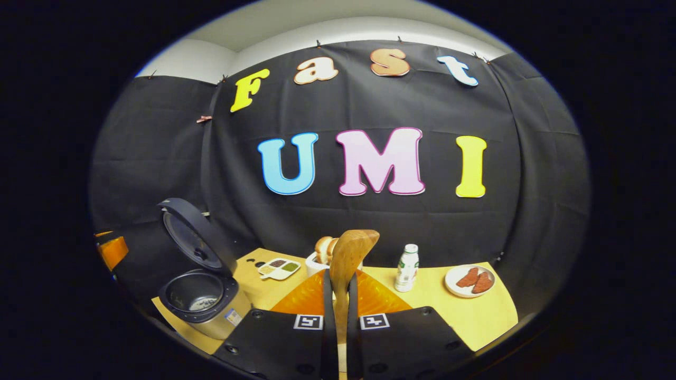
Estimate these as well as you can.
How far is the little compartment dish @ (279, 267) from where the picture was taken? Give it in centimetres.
62.7
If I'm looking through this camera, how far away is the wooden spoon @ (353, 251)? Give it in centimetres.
10.3
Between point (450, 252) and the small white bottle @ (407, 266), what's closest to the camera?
small white bottle @ (407, 266)
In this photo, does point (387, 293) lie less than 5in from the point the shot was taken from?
yes
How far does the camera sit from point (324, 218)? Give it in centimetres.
75.1
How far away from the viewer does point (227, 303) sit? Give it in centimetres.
22.8
